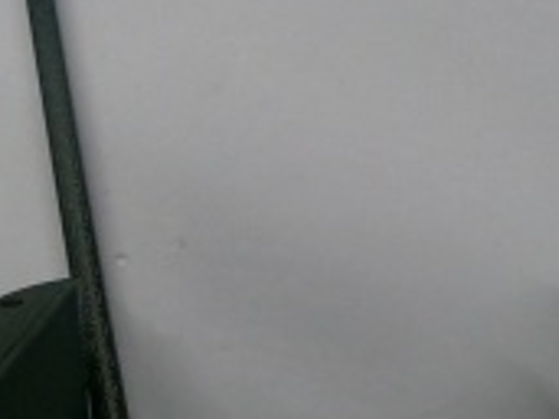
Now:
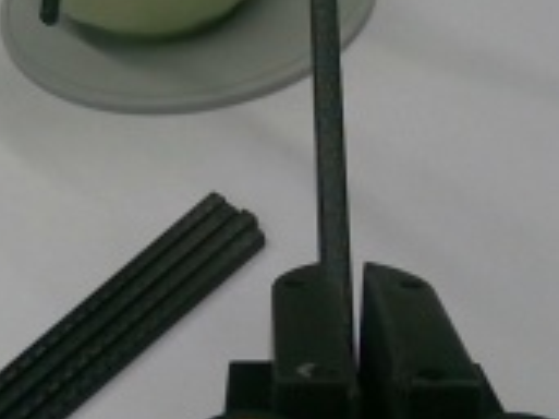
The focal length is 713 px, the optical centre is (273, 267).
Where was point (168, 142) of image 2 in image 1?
out of view
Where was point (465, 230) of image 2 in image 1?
out of view
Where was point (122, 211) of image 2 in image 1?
out of view
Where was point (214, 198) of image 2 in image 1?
out of view
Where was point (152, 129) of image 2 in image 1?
out of view
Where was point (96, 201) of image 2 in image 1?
out of view
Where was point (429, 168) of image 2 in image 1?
out of view
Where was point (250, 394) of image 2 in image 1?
on the gripper
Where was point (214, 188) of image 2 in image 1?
out of view
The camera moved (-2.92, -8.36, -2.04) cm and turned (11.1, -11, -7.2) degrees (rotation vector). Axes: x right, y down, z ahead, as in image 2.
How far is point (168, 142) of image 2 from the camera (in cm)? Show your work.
In image 1: out of view, so can't triangulate
Depth by eye ≈ 25.3 cm
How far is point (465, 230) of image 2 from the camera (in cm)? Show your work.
In image 1: out of view, so can't triangulate
Depth by eye ≈ 22.1 cm
